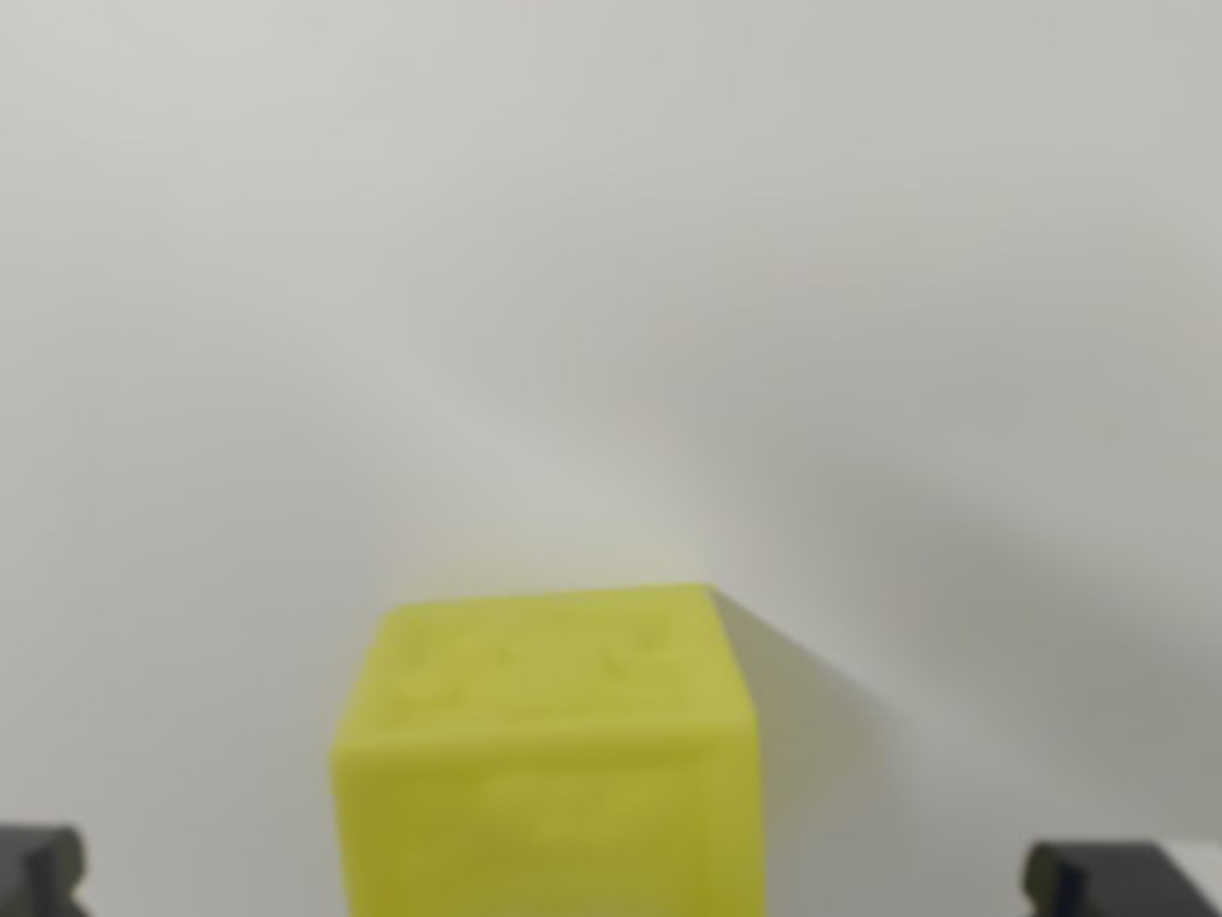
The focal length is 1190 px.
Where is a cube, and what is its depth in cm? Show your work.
Pixel: (548, 755)
Opposite edges: (343, 863), (760, 833)
Apparent span = √((760 − 343)² + (863 − 833)²) = 418 px
Actual span ≈ 5.1 cm
Depth = focal length × actual span / apparent span = 1190 × 5.1 / 418 = 14.5 cm
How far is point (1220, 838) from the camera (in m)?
0.206
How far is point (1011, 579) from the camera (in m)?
0.193
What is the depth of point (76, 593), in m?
0.193
